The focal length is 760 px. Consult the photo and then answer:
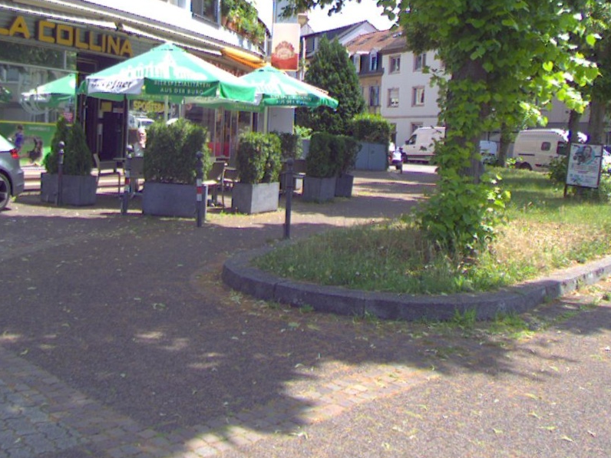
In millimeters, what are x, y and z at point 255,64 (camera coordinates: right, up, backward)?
(-1391, 4396, -20825)

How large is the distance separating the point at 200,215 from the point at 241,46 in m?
14.4

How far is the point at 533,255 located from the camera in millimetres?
7956

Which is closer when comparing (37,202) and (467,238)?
(467,238)

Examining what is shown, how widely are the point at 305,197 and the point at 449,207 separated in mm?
7938

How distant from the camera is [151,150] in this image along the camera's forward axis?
11.5 metres

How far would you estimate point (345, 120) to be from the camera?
34.8 meters

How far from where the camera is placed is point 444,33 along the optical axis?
7.85 metres

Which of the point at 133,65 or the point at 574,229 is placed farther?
the point at 133,65

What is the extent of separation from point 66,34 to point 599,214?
35.2 ft

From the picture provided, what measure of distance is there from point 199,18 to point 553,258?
15411mm

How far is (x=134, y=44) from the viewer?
18.1m

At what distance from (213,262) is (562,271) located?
11.0 ft

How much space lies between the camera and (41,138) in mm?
15351

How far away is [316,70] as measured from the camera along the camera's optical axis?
3587 centimetres

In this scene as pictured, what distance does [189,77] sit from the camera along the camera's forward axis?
12.3m

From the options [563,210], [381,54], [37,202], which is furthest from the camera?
[381,54]

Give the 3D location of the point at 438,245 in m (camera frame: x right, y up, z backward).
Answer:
(1.28, -0.15, -7.83)

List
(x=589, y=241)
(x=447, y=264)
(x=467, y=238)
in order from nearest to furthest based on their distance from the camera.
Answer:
(x=447, y=264)
(x=467, y=238)
(x=589, y=241)

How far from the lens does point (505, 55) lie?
7.91 metres

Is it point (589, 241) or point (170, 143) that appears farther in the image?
point (170, 143)

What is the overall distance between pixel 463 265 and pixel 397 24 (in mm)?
2819

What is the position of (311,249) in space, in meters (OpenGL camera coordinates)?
(0.04, -0.19, -7.55)
